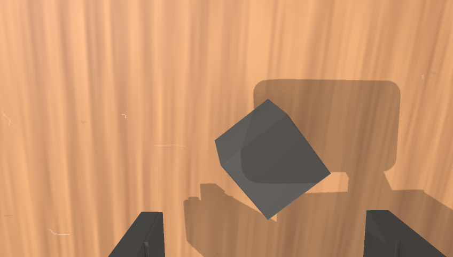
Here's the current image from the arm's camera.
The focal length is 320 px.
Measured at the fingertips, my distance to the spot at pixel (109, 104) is 9 cm.
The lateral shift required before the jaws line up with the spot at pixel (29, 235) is 11 cm left.
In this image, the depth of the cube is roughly 12 cm.
